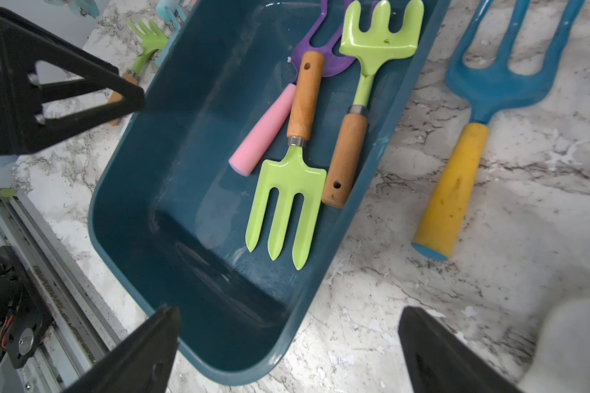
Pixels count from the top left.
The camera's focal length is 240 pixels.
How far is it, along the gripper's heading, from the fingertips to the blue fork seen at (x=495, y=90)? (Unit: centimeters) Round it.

about 14cm

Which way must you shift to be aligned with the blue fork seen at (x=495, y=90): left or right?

right

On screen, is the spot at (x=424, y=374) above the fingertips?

no

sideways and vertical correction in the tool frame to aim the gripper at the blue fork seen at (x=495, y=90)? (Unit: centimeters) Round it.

17cm right, 7cm up

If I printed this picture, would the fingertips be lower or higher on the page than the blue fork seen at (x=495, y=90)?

lower

